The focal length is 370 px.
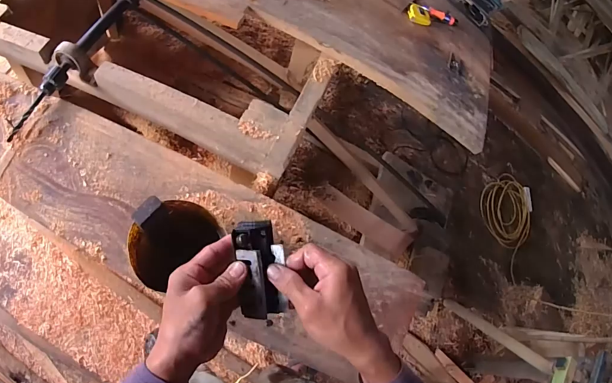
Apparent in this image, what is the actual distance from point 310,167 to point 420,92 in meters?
0.752

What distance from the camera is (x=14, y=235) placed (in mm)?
1211

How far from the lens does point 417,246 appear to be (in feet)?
4.152

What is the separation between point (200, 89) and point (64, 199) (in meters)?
1.035

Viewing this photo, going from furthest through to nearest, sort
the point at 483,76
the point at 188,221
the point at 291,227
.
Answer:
1. the point at 483,76
2. the point at 291,227
3. the point at 188,221

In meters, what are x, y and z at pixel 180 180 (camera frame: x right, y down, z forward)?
(-0.265, -0.024, 0.749)

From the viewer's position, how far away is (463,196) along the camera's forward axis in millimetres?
1917

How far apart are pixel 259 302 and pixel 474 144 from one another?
806 millimetres

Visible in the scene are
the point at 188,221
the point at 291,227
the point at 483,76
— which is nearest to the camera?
the point at 188,221

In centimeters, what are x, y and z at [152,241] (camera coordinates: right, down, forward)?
(-27.9, 9.1, 62.6)

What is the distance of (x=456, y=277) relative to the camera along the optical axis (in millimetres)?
1717

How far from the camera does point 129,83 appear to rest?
0.747 m

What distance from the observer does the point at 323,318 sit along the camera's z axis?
0.339m

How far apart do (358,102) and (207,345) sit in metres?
1.670

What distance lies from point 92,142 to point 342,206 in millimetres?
990

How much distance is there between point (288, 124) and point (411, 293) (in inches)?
19.01

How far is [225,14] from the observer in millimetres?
794

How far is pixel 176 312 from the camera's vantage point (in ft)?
1.053

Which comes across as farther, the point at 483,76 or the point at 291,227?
the point at 483,76

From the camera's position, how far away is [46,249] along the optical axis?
4.005 ft

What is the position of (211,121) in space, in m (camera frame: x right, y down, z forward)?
(-0.200, -0.152, 0.763)

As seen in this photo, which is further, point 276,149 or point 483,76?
point 483,76
